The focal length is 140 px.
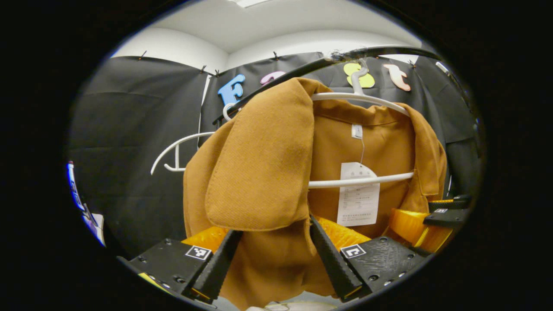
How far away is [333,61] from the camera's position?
0.114 m

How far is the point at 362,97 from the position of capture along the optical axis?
0.101 meters

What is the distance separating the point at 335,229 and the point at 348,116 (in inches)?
4.96

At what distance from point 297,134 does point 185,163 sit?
856 millimetres

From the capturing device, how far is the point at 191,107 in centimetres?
74.9

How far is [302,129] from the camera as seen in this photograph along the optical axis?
0.088 m

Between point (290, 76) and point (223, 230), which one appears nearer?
point (223, 230)

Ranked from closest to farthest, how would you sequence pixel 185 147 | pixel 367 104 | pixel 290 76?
pixel 290 76 → pixel 367 104 → pixel 185 147

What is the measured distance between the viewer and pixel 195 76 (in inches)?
29.05

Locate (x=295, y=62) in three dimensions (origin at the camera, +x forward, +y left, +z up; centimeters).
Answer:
(68.4, -12.5, 70.1)

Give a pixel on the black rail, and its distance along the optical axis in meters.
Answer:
(302, 69), 0.148 meters

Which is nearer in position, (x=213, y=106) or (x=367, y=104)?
(x=367, y=104)

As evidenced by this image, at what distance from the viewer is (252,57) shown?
122.7cm

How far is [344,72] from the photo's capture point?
583mm

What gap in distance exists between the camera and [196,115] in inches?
31.00

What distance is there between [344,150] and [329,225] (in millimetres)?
84

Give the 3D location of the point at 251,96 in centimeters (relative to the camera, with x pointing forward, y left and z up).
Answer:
(23.4, 4.8, 13.3)

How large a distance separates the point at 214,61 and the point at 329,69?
4.990 ft
